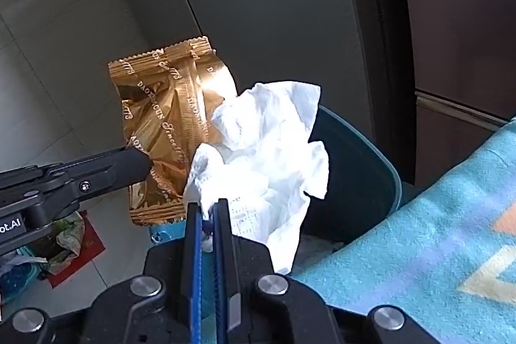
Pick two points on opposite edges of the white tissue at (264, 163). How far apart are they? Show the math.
Actual size: about 5.1 cm
Opposite edges: (218, 142), (325, 191)
Size in the image = sqrt((325 - 218)^2 + (191 - 142)^2) = 118 px
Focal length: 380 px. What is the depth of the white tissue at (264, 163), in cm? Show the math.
Depth = focal length * actual size / size in the image = 380 * 5.1 / 118 = 16.4 cm
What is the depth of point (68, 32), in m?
1.224
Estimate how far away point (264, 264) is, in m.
0.094
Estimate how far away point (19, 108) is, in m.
1.207
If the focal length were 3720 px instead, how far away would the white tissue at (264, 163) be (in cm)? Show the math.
Depth = focal length * actual size / size in the image = 3720 * 5.1 / 118 = 160.8 cm
